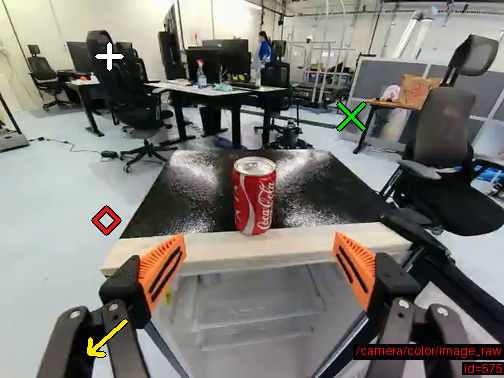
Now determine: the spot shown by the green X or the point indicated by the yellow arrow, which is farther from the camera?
The spot shown by the green X
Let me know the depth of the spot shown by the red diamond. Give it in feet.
About 4.6 ft
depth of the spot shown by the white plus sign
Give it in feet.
About 4.5 ft
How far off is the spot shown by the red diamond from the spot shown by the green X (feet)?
About 11.6 ft
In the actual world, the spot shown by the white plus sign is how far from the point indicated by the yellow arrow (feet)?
About 6.6 ft
